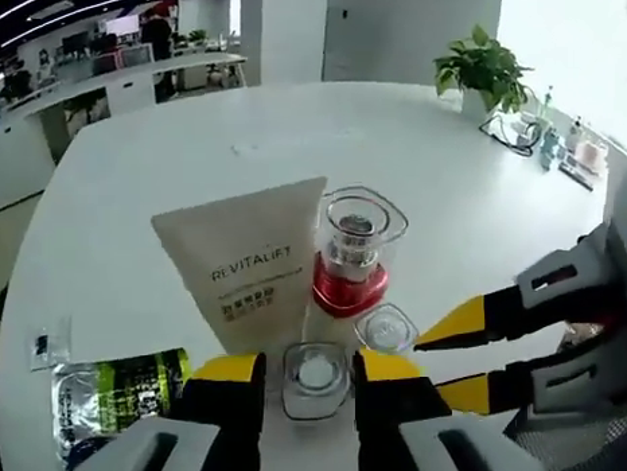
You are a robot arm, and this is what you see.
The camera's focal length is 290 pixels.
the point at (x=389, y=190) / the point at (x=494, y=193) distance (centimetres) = 24.1
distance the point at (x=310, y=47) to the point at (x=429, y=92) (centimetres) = 169.2
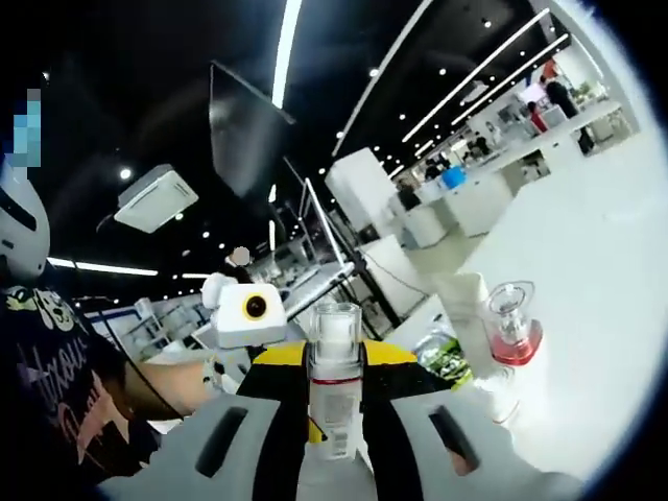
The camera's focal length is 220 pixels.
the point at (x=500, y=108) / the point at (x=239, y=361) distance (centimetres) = 592.1
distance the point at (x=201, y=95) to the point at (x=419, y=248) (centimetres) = 408.1
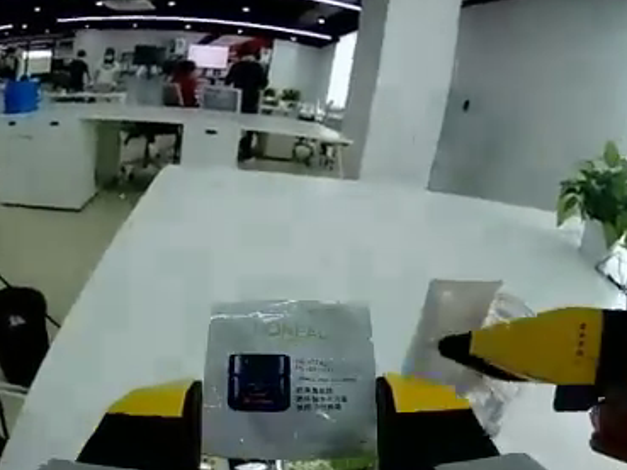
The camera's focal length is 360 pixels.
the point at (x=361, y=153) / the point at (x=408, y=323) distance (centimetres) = 246.7
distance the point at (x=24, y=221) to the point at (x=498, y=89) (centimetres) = 405.3
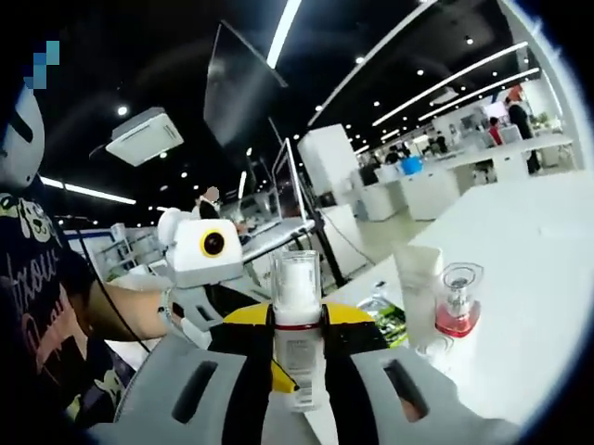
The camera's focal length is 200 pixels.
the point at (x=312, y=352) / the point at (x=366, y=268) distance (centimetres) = 219.5
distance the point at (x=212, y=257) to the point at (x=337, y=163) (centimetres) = 450.0
